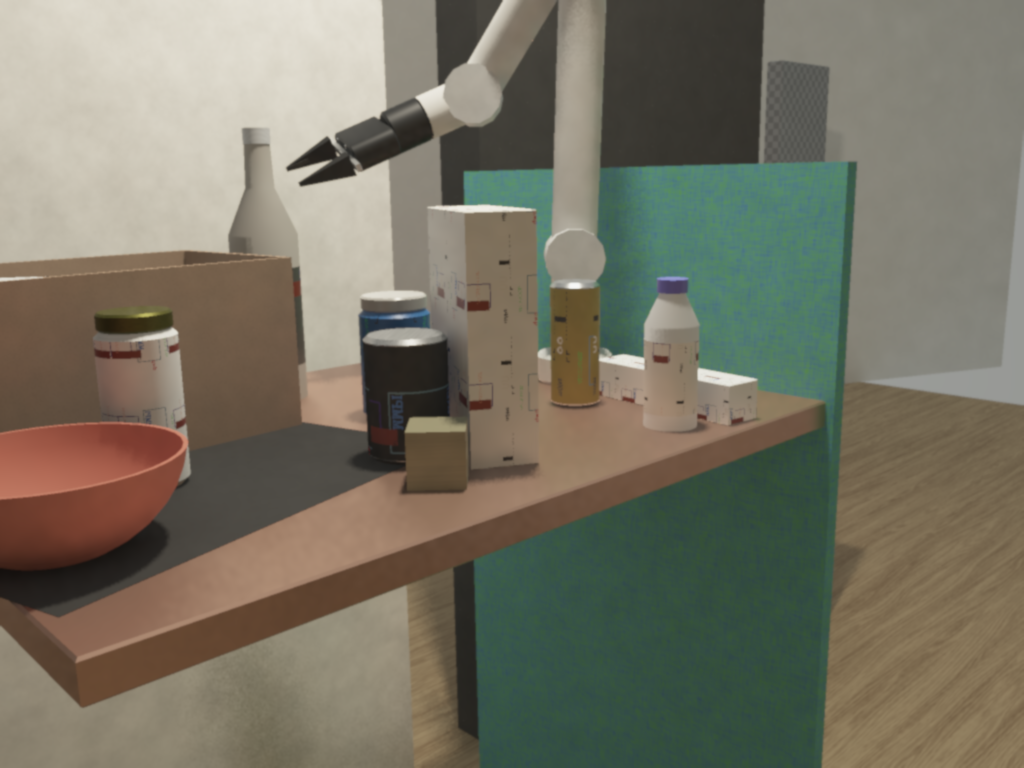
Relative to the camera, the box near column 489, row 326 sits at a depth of 78.7cm.
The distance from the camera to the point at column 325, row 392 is 111.7cm.
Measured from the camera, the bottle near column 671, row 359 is 90.5cm away.
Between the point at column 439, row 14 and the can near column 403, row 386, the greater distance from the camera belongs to the point at column 439, row 14.
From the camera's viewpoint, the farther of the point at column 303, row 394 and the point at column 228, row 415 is the point at column 303, row 394.
